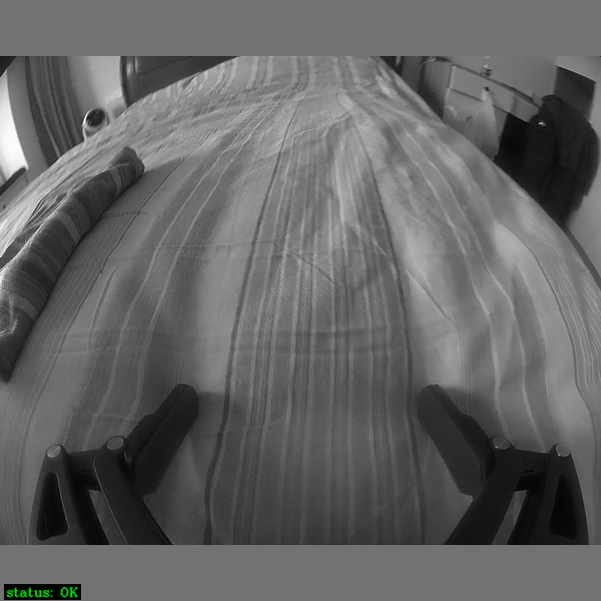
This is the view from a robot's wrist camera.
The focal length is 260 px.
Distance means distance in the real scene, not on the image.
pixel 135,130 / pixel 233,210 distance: 663 millimeters
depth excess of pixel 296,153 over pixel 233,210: 52 millimeters
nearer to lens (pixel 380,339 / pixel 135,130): Pixel 380,339
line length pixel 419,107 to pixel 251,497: 1154 millimeters
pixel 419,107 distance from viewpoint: 722 millimeters
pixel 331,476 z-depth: 76 millimeters
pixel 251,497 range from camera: 71 millimeters
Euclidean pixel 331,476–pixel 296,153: 253 millimeters
